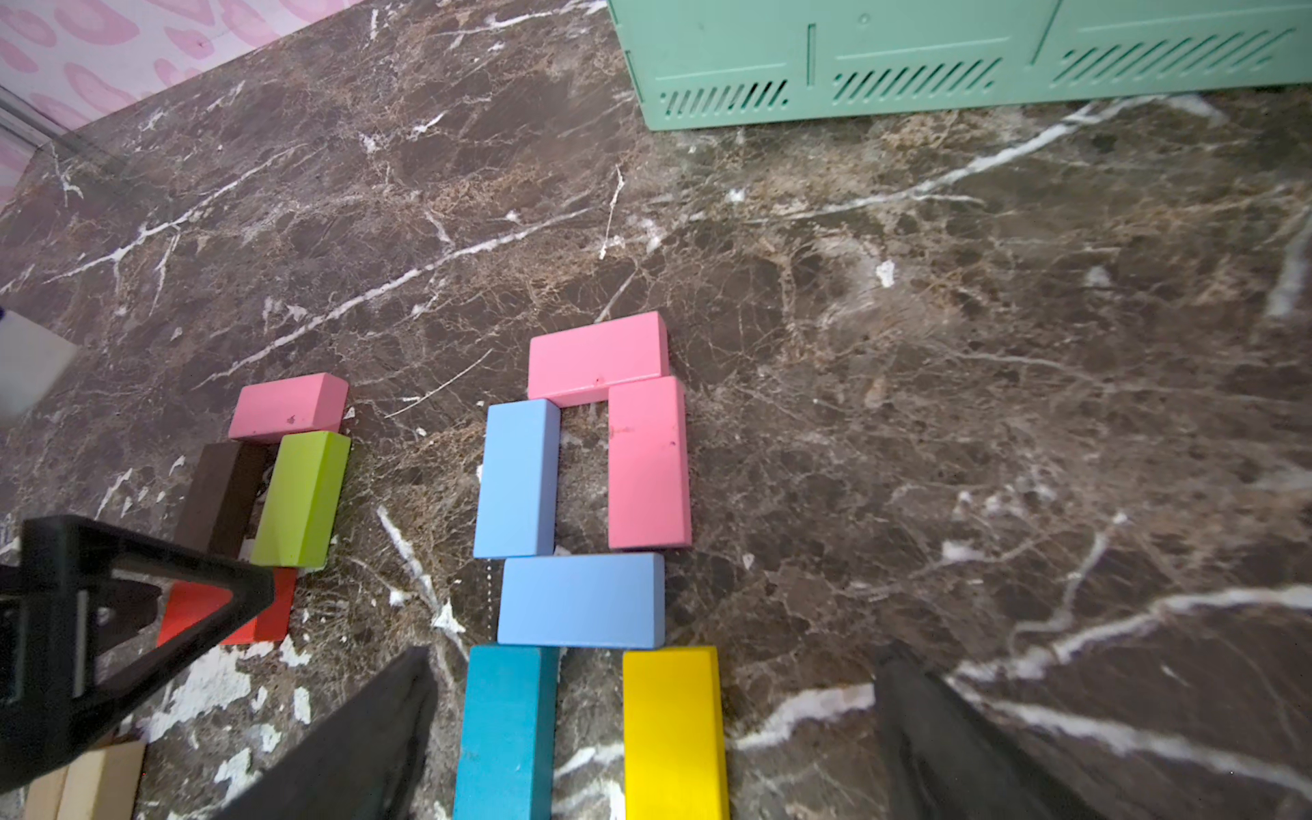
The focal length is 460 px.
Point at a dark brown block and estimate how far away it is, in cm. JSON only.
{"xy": [229, 471], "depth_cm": 23.9}
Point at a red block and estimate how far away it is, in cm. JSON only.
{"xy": [193, 599], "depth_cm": 21.7}
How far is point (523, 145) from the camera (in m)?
0.274
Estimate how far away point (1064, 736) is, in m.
0.129
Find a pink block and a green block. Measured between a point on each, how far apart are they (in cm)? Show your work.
Pink block: pixel (585, 360), depth ≈ 19.7 cm
Green block: pixel (298, 516), depth ≈ 21.6 cm
Offset in the image plane ≈ 15.4 cm
Depth offset = 21.6 - 19.7 = 1.9 cm
Total distance = √(offset in the image plane² + depth offset²) = √(15.4² + 1.9²) = 15.5 cm
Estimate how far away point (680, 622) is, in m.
0.167
